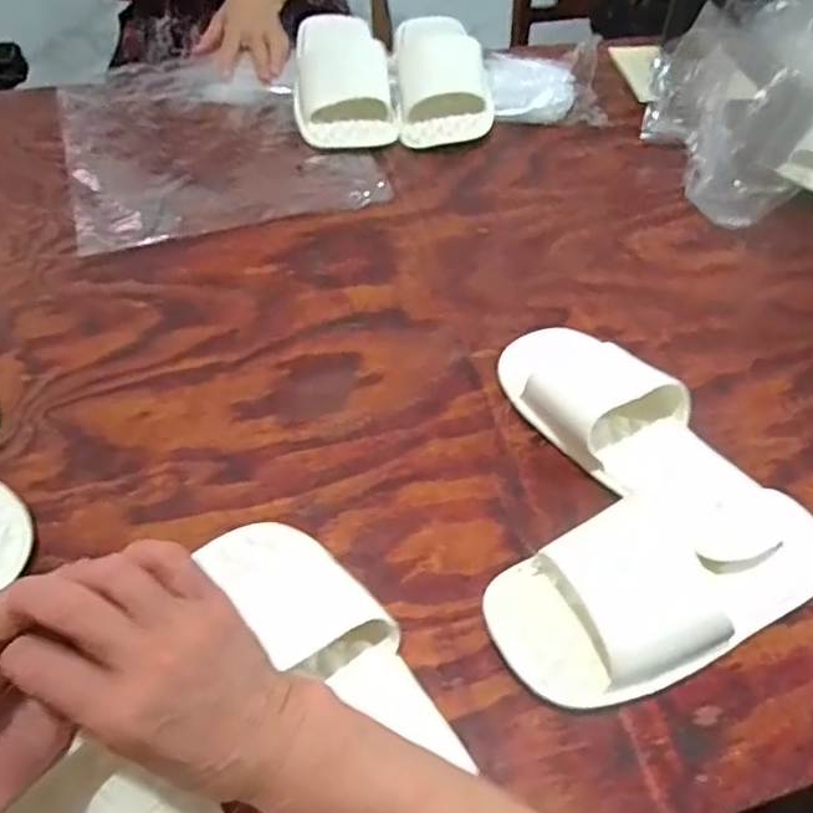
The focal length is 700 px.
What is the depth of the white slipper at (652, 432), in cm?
49.8
